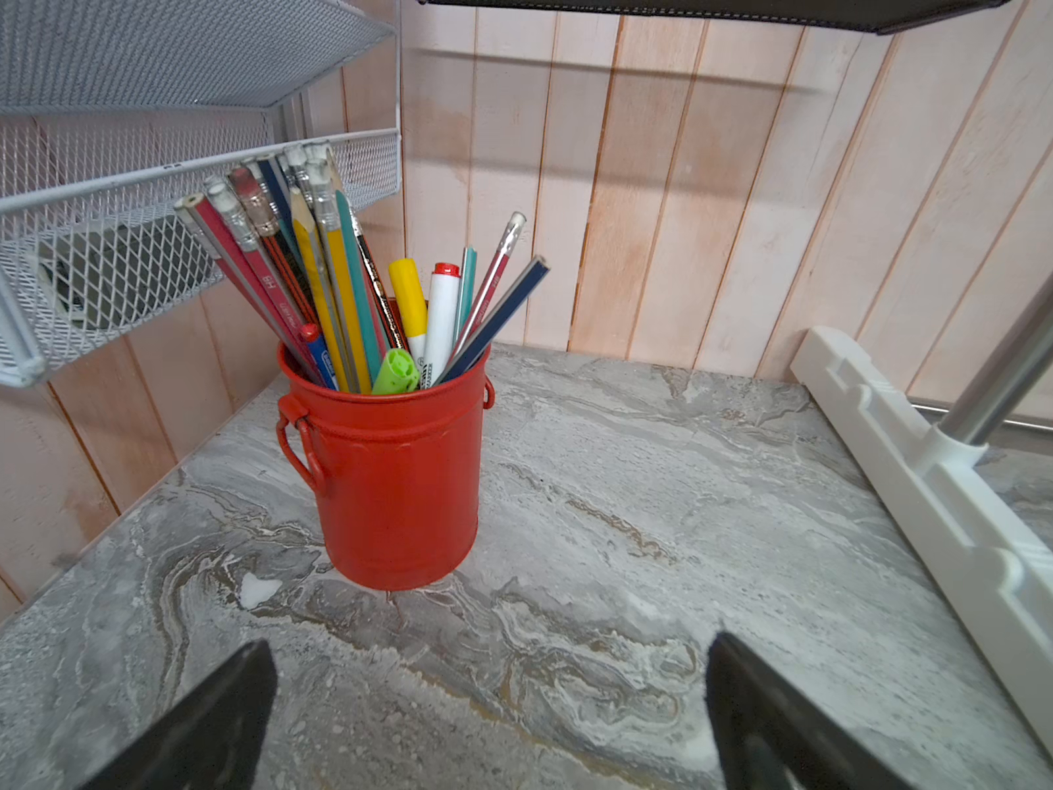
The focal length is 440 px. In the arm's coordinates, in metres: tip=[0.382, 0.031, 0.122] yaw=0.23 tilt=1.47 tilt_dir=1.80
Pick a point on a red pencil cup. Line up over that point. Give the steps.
Red pencil cup: at (401, 478)
Going straight down, the gripper lands: below the image
Error right in the image ≈ -0.037 m
Error up in the image ≈ 0.093 m
Image right, in the arm's axes = (cos(yaw), sin(yaw)) = (cos(0.23), sin(0.23)) = (0.974, 0.228)
Image up, in the arm's axes = (-sin(yaw), cos(yaw)) = (-0.228, 0.974)
Move = error right × image right + error up × image up = -0.037 × (0.974, 0.228) + 0.093 × (-0.228, 0.974) = (-0.057, 0.082) m
Target = tip + move = (0.382, 0.031) + (-0.057, 0.082) = (0.325, 0.113) m
Distance to move = √((-0.057)² + 0.082²) = 0.100 m
Lined up before moving (within 0.02 m)? 0.100 ≥ 0.02, so no
